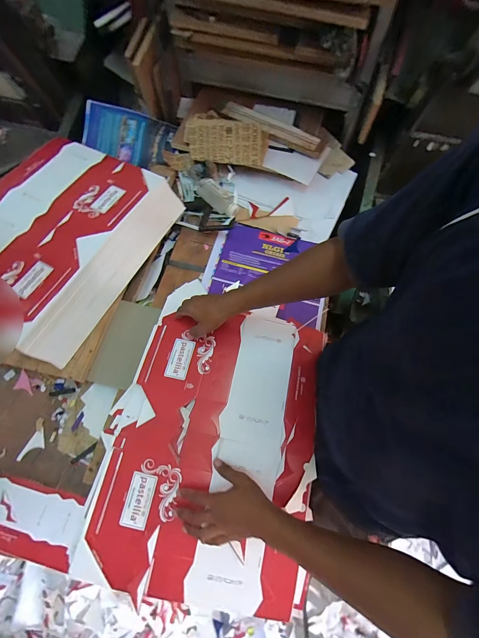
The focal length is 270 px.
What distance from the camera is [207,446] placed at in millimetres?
550

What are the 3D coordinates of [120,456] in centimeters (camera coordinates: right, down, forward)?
(-23.6, 27.2, 54.2)

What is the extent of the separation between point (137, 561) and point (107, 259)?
2.070ft

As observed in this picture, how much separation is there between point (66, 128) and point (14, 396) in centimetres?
115.5

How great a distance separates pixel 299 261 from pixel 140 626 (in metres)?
1.46

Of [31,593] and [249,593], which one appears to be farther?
[31,593]

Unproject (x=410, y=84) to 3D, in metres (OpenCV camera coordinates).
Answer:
(0.427, -0.589, 0.691)

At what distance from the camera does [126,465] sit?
53.3cm

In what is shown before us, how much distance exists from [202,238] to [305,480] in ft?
2.15

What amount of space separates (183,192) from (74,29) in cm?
72.4

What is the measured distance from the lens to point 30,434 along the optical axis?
63.8cm

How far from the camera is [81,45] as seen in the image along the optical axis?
0.97 meters

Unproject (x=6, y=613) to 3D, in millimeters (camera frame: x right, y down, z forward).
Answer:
(-895, 1132, 1049)

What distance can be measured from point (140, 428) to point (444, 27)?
1140 mm

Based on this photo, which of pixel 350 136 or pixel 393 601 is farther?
pixel 350 136

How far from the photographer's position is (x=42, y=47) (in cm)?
88.1

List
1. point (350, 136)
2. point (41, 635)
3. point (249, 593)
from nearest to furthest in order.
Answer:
point (249, 593)
point (350, 136)
point (41, 635)

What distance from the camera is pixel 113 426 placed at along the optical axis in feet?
1.96

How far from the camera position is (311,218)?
0.86 metres

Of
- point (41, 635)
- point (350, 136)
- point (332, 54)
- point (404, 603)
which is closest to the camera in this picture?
point (404, 603)

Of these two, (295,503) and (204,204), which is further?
(204,204)

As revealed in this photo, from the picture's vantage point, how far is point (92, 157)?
0.79 metres

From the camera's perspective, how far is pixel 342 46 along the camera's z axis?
681 millimetres
